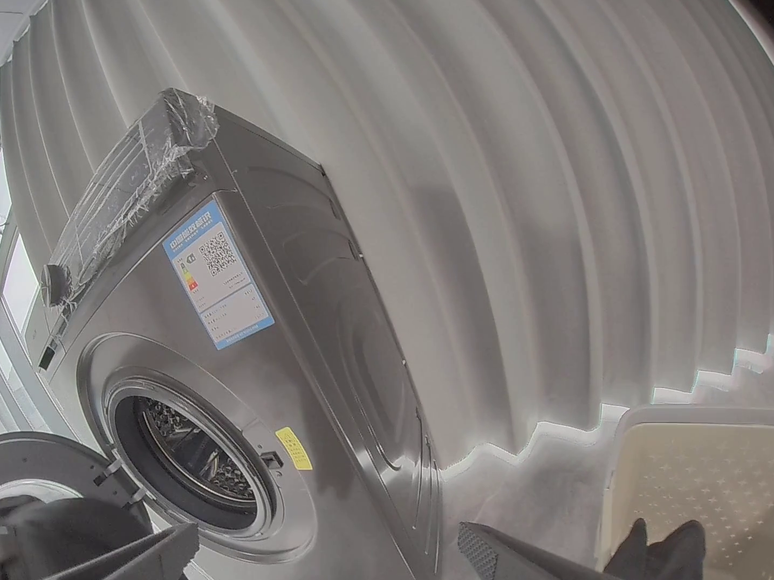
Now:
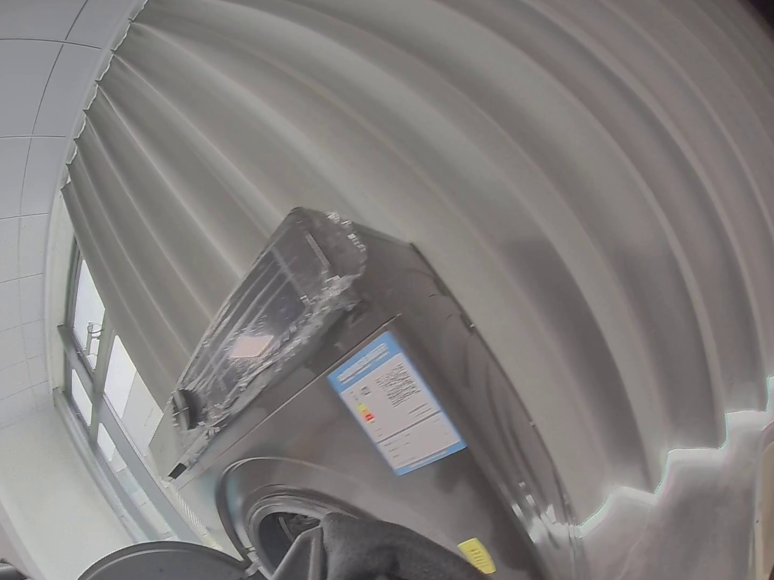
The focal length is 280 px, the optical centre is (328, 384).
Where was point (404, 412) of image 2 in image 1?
[221, 281]
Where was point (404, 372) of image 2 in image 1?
[223, 241]
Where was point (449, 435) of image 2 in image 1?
[259, 309]
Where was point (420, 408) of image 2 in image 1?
[235, 279]
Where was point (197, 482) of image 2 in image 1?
[63, 368]
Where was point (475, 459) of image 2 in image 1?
[285, 339]
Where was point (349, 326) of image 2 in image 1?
[185, 195]
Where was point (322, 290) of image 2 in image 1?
[164, 157]
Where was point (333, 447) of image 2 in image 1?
[164, 319]
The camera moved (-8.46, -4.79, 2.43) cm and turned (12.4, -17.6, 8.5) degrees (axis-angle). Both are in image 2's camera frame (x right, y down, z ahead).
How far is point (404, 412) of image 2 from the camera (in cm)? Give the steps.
In image 1: (221, 281)
Lens distortion: too large to triangulate
Estimated depth ≈ 21.6 cm
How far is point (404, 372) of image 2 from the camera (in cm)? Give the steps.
In image 1: (223, 241)
Lens distortion: too large to triangulate
Estimated depth ≈ 20.5 cm
